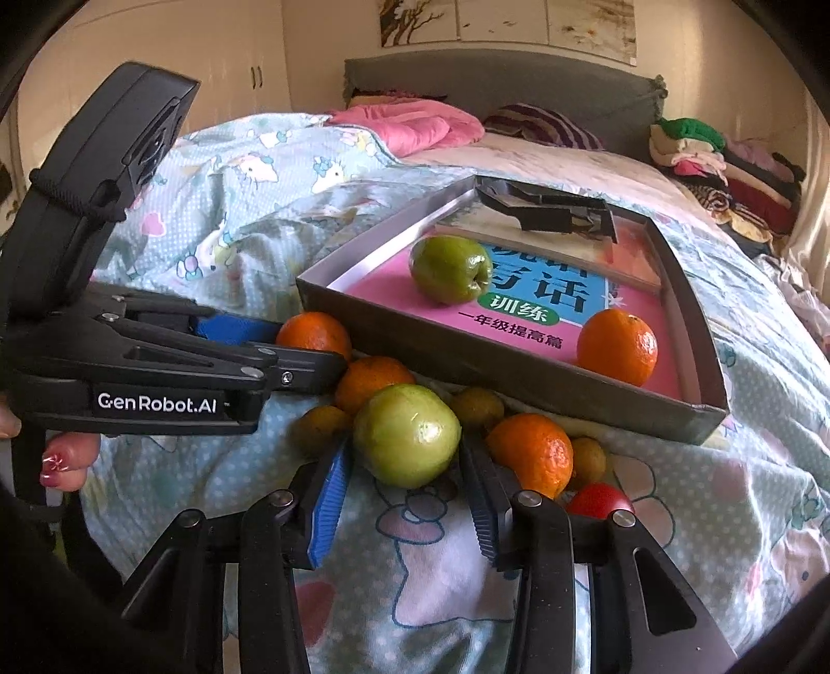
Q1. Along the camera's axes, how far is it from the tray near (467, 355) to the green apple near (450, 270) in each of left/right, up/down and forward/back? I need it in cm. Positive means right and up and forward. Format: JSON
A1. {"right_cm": -0.1, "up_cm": 4.7, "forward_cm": 4.1}

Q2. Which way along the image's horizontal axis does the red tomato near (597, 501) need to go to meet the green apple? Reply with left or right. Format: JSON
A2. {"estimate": "left"}

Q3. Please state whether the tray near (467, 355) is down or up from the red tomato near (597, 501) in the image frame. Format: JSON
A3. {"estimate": "up"}

